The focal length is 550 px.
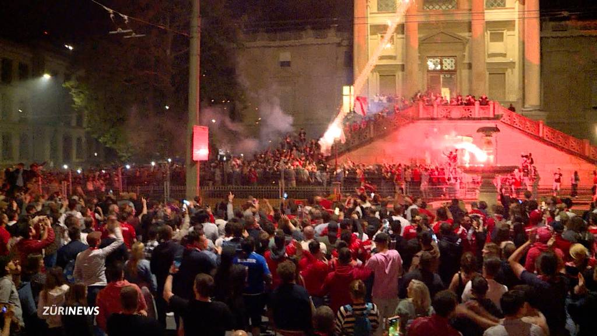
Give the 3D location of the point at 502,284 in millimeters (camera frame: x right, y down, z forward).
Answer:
(2322, 1328, 6246)

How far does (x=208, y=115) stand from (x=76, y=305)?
29513 mm

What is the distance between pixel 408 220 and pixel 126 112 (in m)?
22.0

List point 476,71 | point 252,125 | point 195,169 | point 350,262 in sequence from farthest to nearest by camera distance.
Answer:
1. point 252,125
2. point 476,71
3. point 195,169
4. point 350,262

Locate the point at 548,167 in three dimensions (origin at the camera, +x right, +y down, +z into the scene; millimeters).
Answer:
(13051, -15, 28719)

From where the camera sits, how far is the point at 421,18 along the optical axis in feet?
119

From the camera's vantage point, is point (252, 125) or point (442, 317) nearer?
point (442, 317)

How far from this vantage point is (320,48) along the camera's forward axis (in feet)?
136

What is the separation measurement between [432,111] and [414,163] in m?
3.15

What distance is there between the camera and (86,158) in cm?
5378

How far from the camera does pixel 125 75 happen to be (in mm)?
27875

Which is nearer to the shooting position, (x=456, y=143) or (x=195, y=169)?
(x=195, y=169)

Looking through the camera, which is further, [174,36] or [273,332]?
[174,36]

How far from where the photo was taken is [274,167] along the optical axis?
23.5 m

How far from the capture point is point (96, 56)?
92.6ft

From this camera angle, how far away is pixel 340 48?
41062 millimetres

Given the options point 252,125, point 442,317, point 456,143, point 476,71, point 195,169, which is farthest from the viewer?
point 252,125

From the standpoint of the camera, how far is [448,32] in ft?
119

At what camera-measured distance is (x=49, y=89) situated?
48.9 metres

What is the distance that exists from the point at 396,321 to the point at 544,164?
88.3 feet

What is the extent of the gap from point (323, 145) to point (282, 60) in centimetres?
1280

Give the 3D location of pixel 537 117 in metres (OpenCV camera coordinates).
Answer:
(14.79, -3.12, 33.97)

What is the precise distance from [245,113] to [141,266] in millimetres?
35139
